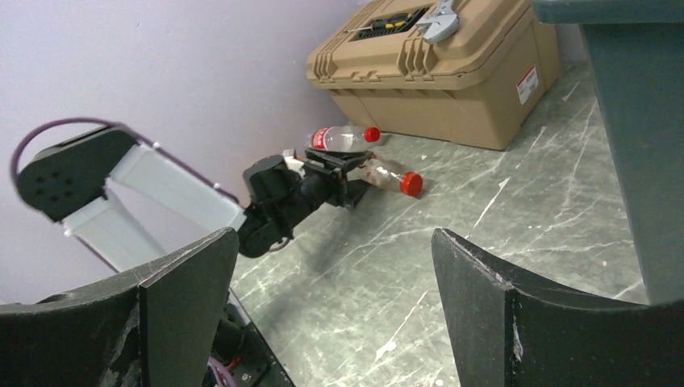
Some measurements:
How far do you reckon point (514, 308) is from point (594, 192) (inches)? 18.1 in.
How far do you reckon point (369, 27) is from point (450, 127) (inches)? 9.6 in.
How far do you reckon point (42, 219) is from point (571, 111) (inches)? 37.6 in.
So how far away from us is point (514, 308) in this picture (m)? 0.076 m.
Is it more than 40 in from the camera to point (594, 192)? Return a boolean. False
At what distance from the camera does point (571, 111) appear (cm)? 54.6 cm.
